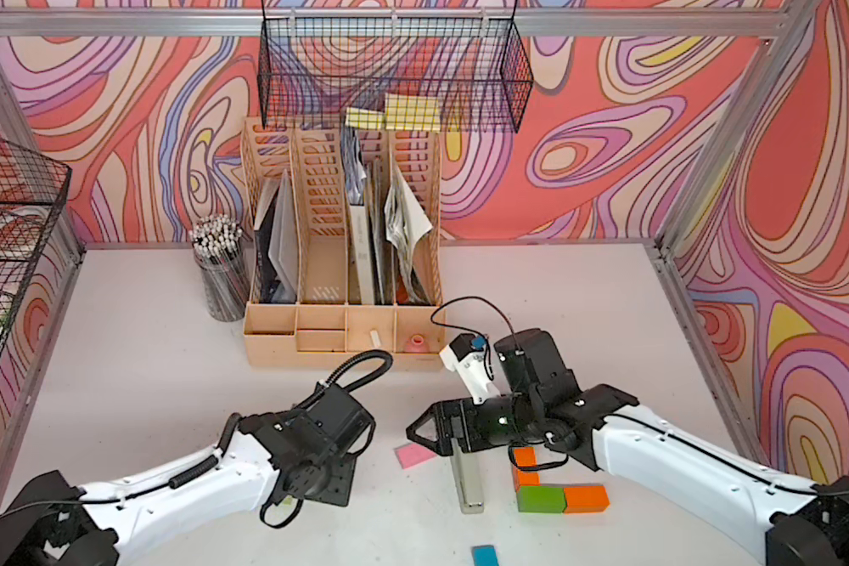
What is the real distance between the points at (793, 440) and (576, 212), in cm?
53.2
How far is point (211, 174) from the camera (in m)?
1.149
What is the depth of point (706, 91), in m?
1.027
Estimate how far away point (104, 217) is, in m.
1.216
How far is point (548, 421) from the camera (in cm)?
65.4
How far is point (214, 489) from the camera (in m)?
0.529
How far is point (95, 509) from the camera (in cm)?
46.0
